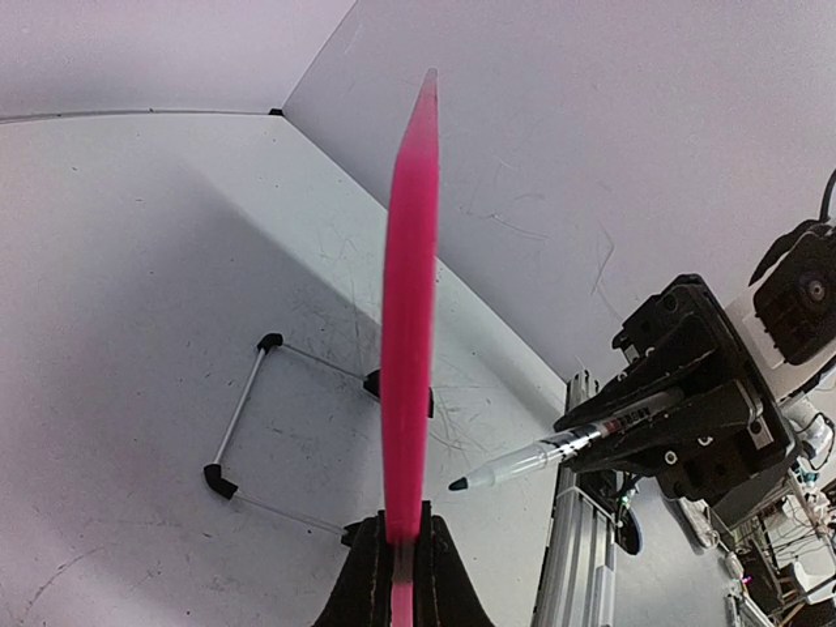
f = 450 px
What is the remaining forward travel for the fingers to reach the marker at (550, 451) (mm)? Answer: Along the tool axis, the marker at (550, 451) sits beyond the tool tip by 41 mm.
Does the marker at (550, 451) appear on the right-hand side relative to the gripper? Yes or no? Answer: Yes.
